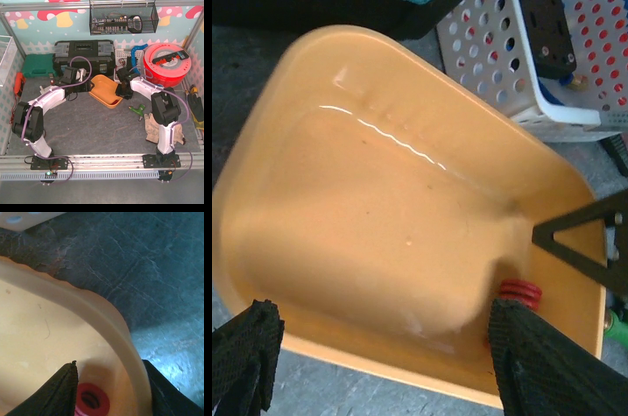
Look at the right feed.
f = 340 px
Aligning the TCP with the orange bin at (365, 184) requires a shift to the left.
